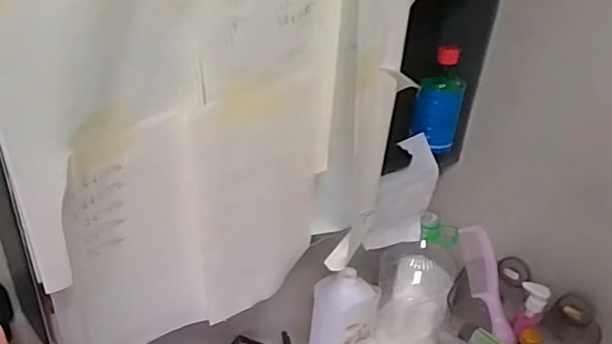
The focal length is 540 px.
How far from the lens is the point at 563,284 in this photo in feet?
2.948

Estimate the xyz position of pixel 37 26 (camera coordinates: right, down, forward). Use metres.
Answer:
(-0.191, -0.103, 0.380)

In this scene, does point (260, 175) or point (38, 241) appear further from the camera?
point (260, 175)

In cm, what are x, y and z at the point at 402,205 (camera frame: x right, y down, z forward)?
(15.1, 5.6, 88.5)

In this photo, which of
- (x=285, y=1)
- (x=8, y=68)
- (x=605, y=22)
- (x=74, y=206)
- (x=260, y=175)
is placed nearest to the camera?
(x=8, y=68)

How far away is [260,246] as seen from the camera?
62.9 centimetres

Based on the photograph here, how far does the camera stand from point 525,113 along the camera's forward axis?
885 millimetres

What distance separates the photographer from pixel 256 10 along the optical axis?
1.655ft

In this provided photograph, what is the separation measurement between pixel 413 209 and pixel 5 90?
0.672 metres

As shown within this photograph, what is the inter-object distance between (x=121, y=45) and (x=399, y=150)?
0.537 meters

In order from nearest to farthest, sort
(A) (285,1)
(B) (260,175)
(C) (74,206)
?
(C) (74,206) → (A) (285,1) → (B) (260,175)

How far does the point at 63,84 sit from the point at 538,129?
2.349 feet

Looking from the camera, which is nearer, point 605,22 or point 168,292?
point 168,292

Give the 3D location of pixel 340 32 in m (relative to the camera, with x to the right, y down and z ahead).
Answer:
(0.034, -0.147, 0.609)

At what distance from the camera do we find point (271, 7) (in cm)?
51.9

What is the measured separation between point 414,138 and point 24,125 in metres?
0.629

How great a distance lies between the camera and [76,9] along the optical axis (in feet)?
1.302

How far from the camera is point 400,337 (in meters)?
1.041

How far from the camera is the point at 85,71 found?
415 mm

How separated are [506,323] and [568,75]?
40.0 cm

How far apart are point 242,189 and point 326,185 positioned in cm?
15.1

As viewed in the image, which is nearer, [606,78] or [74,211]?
[74,211]

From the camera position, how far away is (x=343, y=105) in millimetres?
656
